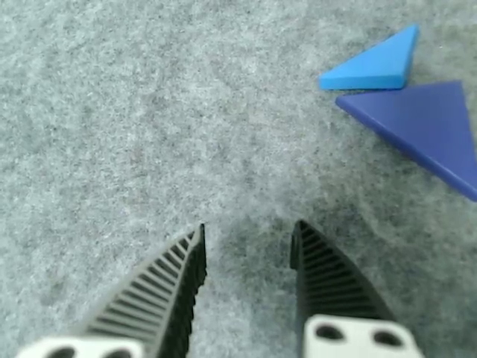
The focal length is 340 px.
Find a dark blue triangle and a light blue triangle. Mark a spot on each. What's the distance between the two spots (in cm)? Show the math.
Dark blue triangle: pixel (428, 122), depth ≈ 13.4 cm
Light blue triangle: pixel (377, 63), depth ≈ 14.0 cm
Gap across the image ≈ 3.1 cm
Depth gap = 14.0 − 13.4 = 0.6 cm
Distance = √(gap across the image² + depth gap²) = √(3.1² + 0.6²) = 3.2 cm
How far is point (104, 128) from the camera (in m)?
0.167
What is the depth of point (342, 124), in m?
0.151
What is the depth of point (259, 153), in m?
0.155
